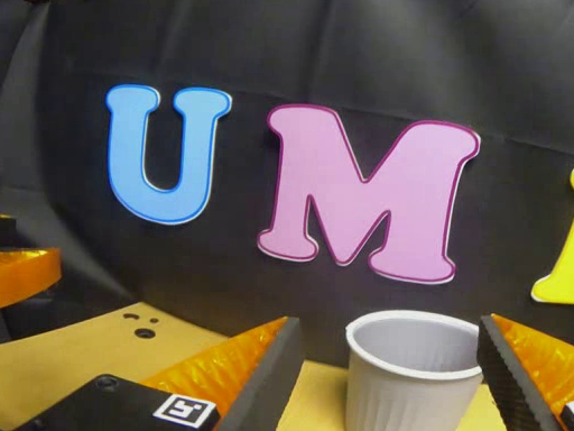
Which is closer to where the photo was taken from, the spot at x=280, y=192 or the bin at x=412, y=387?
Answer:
the bin at x=412, y=387
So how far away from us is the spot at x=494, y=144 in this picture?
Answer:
around 44.5 cm
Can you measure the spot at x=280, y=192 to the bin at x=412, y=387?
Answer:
around 39.4 cm
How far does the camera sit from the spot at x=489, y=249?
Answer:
around 48.7 cm
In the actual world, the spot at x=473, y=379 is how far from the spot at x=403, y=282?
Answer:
around 23.6 cm
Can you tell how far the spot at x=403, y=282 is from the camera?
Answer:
around 55.8 cm
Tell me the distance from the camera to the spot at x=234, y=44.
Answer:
around 57.5 cm
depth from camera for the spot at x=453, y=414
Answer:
around 37.3 cm
